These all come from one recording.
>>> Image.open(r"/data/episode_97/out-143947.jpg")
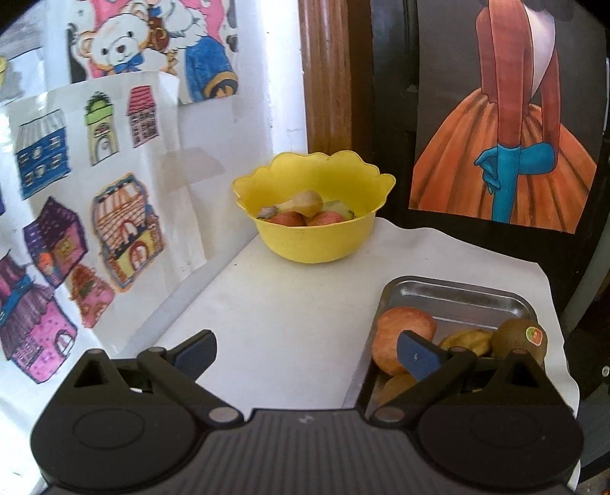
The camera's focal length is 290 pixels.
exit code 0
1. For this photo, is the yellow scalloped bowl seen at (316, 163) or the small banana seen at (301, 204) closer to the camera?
The small banana.
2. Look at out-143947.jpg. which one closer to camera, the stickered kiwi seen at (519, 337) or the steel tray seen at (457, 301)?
The stickered kiwi.
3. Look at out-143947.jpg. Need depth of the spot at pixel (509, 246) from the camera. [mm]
About 688 millimetres.
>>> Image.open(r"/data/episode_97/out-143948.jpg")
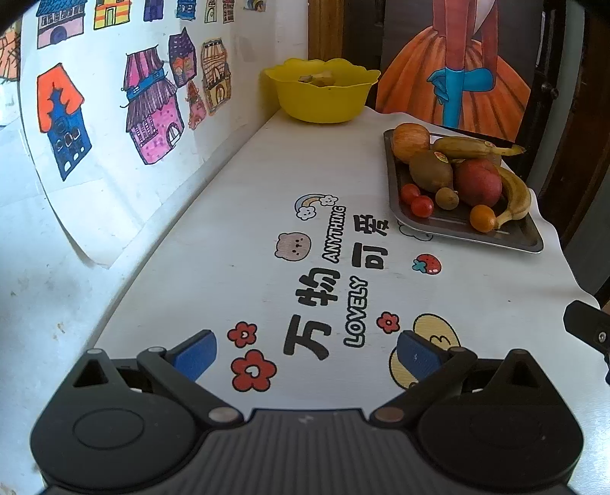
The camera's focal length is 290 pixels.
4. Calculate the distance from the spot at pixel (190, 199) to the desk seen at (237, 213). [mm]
About 75 millimetres.
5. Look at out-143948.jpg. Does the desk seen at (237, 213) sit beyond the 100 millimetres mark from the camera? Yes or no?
Yes.
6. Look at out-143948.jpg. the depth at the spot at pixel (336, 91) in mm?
About 403 millimetres.
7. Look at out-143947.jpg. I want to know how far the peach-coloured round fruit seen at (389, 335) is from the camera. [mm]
About 235 millimetres.
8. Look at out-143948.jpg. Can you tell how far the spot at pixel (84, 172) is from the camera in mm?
About 152 millimetres.
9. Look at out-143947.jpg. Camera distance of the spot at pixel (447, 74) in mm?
About 468 millimetres.
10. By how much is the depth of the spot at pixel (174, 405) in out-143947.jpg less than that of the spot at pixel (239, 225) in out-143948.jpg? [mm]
224 millimetres.
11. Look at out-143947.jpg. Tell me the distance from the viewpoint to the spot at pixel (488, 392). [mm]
About 61 millimetres.
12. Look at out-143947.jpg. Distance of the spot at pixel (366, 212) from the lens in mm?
About 409 millimetres.
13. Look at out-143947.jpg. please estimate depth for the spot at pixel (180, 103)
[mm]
About 254 millimetres.
